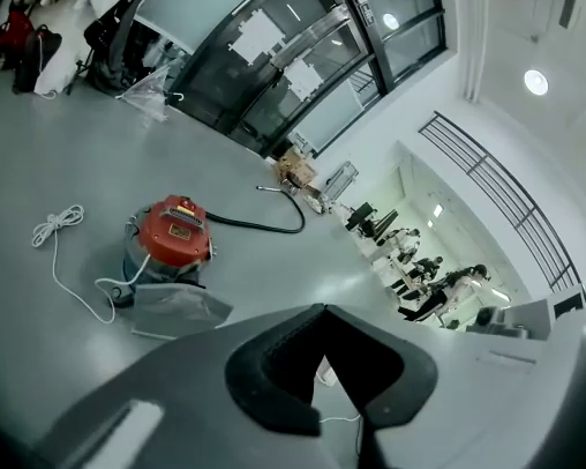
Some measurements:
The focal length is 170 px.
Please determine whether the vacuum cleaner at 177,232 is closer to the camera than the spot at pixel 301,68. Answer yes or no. yes
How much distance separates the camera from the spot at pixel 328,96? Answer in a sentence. It's about 7.9 feet away.
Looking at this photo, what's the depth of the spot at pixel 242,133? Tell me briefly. About 8.0 feet.
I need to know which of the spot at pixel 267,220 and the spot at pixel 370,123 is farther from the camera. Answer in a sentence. The spot at pixel 370,123 is farther.
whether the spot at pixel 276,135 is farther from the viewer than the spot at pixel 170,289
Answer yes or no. yes
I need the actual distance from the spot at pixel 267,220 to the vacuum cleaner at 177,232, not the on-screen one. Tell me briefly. Best guess: 4.3 feet.
